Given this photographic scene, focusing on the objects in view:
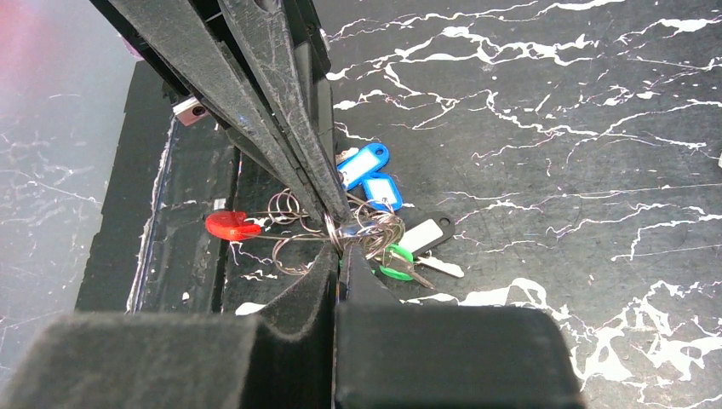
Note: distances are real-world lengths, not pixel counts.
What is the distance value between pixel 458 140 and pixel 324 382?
0.24 meters

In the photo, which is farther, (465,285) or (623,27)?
(623,27)

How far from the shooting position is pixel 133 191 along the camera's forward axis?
31.7cm

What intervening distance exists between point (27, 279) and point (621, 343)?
0.44m

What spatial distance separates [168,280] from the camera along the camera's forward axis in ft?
0.92

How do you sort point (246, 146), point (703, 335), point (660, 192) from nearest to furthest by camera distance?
point (246, 146) → point (703, 335) → point (660, 192)

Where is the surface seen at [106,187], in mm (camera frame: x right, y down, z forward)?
(-228, -18, 326)

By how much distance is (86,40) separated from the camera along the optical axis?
1.359ft

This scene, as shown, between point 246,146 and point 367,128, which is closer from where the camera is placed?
point 246,146

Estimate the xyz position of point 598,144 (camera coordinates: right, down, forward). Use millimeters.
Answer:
(160, -43, 247)

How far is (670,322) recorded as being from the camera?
203 mm

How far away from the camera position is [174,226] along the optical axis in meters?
0.30

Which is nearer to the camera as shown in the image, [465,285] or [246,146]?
[246,146]

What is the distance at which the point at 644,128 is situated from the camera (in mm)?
245

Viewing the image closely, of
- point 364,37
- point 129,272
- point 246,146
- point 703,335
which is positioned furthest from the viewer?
point 364,37

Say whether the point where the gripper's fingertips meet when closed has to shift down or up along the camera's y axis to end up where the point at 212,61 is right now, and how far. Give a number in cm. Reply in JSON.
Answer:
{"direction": "up", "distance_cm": 6.4}

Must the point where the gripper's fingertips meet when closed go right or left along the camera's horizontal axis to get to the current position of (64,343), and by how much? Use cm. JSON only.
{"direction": "left", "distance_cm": 1.8}

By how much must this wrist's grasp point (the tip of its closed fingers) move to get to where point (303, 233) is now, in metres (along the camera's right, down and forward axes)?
(-0.035, 0.000, 0.120)

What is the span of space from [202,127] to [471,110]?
0.762ft

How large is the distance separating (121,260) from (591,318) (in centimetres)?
33.7

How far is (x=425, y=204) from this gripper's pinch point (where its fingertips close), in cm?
12.2

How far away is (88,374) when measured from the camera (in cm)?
3.0

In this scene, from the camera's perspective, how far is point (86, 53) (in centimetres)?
40.5

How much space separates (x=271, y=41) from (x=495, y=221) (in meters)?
0.18

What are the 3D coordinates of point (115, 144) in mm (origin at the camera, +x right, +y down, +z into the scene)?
(-231, -60, 343)

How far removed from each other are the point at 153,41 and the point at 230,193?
194mm

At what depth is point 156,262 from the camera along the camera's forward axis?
0.29 metres
